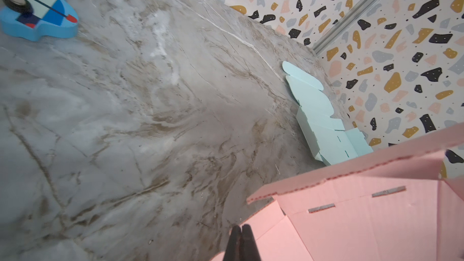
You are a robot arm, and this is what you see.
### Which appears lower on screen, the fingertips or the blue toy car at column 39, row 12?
The fingertips

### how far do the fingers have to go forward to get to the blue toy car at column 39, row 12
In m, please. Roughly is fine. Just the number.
0.14

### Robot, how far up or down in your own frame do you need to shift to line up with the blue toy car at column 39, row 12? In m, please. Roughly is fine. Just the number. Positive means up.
+0.12

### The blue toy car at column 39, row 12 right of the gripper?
No

